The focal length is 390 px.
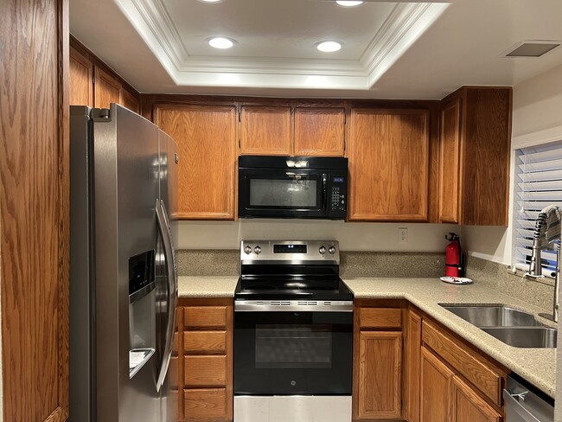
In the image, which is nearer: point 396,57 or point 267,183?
point 396,57

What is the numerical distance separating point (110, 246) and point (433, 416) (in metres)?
1.92

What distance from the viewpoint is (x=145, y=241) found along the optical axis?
1342 millimetres

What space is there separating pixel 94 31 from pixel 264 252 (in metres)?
1.80

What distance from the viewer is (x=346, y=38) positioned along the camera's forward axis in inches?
86.0

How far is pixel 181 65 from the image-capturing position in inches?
97.7

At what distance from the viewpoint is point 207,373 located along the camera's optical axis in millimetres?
2506

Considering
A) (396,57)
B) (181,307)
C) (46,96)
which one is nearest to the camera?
(46,96)

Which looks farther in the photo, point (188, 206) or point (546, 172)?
point (188, 206)

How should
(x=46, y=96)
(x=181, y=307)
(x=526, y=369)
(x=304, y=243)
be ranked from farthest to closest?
(x=304, y=243) > (x=181, y=307) > (x=526, y=369) > (x=46, y=96)

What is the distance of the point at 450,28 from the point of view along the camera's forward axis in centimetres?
165

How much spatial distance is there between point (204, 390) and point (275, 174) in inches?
58.6

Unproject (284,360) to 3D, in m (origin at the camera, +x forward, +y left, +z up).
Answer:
(2.51, -0.02, -0.95)

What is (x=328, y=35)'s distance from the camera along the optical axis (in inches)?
84.6

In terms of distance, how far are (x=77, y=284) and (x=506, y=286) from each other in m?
2.42

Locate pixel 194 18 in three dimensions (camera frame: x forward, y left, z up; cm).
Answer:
(195, 43, 96)

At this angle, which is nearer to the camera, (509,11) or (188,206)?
(509,11)

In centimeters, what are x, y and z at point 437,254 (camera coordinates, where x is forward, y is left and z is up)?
(312, -125, -35)

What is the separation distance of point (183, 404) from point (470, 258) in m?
2.25

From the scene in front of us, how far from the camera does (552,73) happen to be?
213cm

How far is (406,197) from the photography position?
2.86 m

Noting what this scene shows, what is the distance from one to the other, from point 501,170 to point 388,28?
122 cm

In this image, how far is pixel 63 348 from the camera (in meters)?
1.02
